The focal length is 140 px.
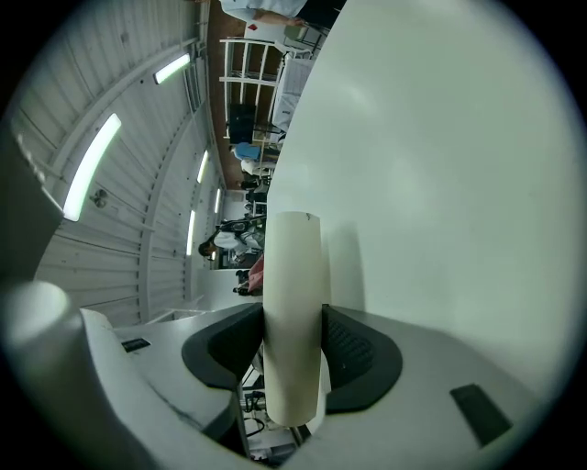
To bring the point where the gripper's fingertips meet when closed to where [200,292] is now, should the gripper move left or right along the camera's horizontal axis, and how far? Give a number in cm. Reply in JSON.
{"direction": "left", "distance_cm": 314.9}

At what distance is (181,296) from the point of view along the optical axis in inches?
116.69

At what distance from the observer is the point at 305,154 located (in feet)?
0.570

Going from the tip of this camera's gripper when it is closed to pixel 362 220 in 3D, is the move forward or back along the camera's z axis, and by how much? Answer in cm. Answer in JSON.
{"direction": "back", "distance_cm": 2.3}

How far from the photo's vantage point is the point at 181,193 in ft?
9.908

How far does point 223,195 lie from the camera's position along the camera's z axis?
516.9 cm

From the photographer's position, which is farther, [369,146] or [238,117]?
[238,117]

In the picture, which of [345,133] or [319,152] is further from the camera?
[319,152]

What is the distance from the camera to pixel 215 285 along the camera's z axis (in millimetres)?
4262

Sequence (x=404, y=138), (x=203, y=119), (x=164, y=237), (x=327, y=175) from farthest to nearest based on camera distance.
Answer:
(x=203, y=119) → (x=164, y=237) → (x=327, y=175) → (x=404, y=138)

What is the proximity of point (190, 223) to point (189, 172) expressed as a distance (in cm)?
162.9

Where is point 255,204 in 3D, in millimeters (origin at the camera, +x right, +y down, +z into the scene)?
(-1436, -1120, 4991)

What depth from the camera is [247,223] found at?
67.51 inches

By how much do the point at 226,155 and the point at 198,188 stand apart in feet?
5.876

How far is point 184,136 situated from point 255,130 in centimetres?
200.5

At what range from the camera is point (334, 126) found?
107 millimetres

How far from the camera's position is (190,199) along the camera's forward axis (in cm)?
364.6

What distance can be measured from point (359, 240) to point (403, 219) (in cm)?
3.4

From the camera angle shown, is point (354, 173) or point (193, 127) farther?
point (193, 127)

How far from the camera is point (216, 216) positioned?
4.925m

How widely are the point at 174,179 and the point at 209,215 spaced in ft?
7.773

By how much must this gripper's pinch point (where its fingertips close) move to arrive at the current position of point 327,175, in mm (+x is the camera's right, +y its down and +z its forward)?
(39, -108, 16)

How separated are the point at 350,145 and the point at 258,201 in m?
5.282

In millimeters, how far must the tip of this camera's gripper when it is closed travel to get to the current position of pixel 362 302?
59

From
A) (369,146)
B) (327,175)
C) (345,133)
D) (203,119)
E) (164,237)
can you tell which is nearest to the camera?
(369,146)

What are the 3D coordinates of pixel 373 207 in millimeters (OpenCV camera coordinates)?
(47, -16, 74)

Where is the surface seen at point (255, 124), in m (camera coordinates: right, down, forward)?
(-1.145, -3.264, 3.406)
